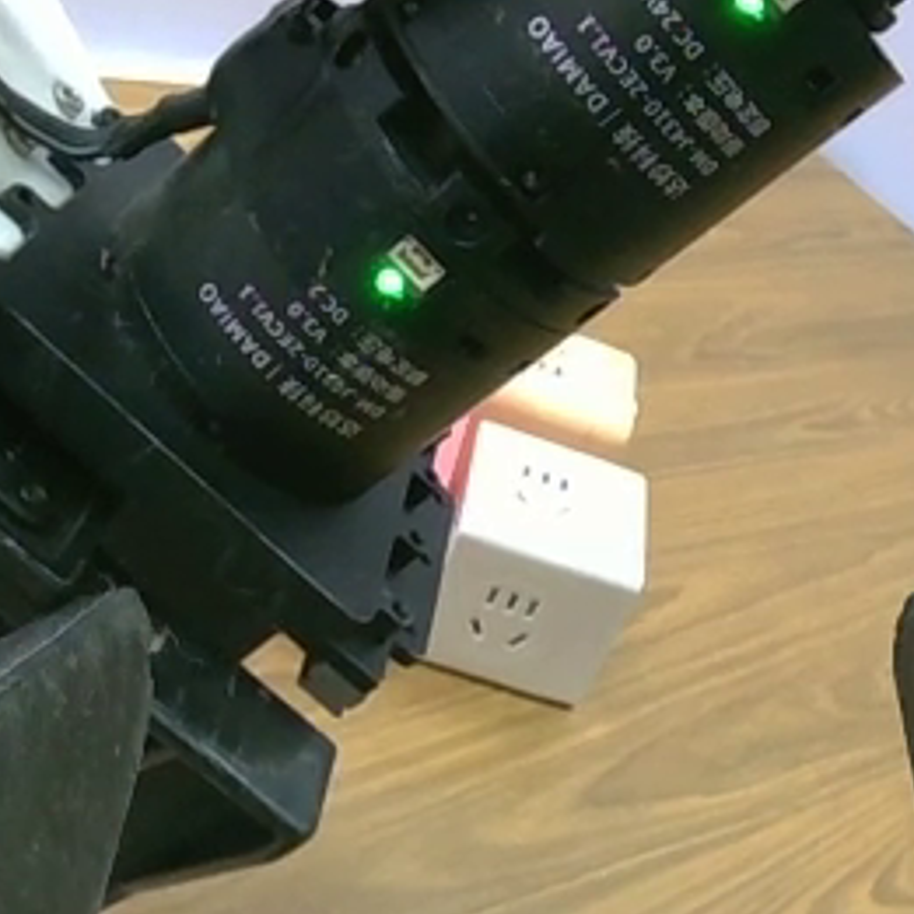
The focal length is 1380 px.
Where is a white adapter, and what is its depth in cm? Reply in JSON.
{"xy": [548, 541], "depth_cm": 41.0}
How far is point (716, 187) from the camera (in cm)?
17.6
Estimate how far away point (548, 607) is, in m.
0.418
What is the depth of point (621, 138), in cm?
16.8
